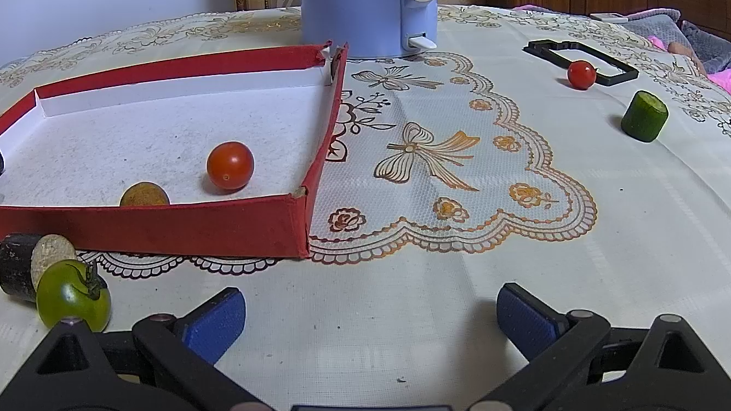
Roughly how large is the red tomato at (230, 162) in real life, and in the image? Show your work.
True size ~ 2.6 cm
Endpoints: (230, 141), (230, 190)
Apparent size = 190 - 141 = 49 px
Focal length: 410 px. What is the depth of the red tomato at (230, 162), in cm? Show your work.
Distance = focal length * true size / apparent size = 410 * 2.6 / 49 = 21.8 cm
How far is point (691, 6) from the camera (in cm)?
103.8
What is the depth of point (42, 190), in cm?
22.0
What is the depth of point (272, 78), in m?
0.315
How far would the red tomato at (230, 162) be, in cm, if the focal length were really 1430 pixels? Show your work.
Distance = focal length * true size / apparent size = 1430 * 2.6 / 49 = 75.9 cm
